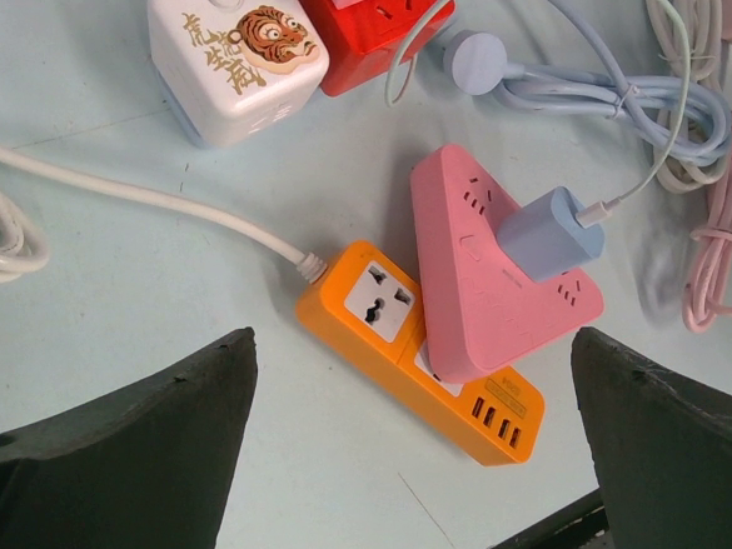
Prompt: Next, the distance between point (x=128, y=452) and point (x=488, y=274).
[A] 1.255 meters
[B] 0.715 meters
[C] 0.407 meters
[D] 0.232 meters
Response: [D] 0.232 meters

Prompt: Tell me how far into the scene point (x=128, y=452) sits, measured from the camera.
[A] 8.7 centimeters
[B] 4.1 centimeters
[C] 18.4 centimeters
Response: [A] 8.7 centimeters

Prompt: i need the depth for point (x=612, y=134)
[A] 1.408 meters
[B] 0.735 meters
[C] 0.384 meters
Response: [C] 0.384 meters

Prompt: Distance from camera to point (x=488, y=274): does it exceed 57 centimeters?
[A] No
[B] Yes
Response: [A] No

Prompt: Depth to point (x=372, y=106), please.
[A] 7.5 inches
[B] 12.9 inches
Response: [B] 12.9 inches

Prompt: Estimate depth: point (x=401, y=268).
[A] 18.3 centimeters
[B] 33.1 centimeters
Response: [B] 33.1 centimeters

